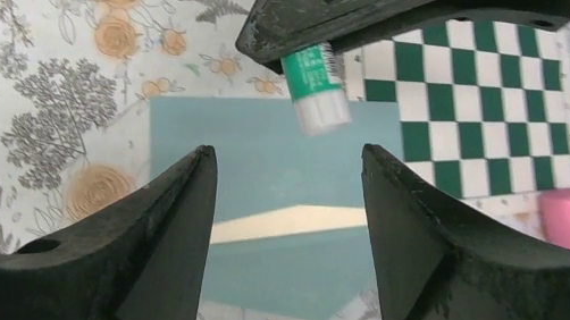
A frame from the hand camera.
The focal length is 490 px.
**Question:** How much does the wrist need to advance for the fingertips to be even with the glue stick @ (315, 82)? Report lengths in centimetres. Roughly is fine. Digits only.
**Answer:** 3

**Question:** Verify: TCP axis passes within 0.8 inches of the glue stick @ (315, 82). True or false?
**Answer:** true

